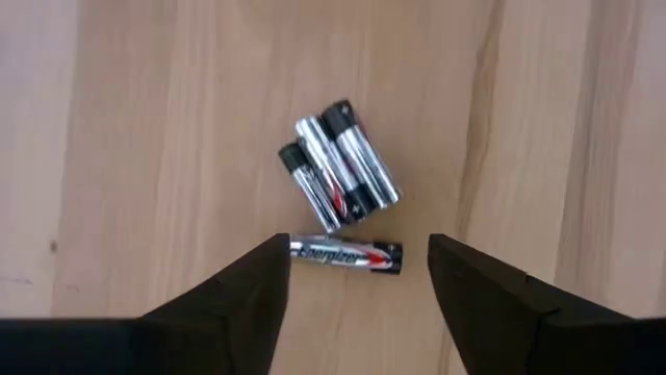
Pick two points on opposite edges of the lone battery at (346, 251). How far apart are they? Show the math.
True span ≈ 1.2 cm
Opposite edges: (345, 265), (348, 239)
Span in the image = √((348 − 345)² + (265 − 239)²) = 26 px
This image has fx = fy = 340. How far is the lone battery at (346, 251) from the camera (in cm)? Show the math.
Distance from the camera = focal length × true span ÷ span in the image = 340 × 1.2 ÷ 26 = 15.7 cm
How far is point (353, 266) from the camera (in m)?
0.148
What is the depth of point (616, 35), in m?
0.149
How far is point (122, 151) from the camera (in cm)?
15.9
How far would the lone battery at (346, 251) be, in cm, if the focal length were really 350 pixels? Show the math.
Distance from the camera = focal length × true span ÷ span in the image = 350 × 1.2 ÷ 26 = 16.2 cm
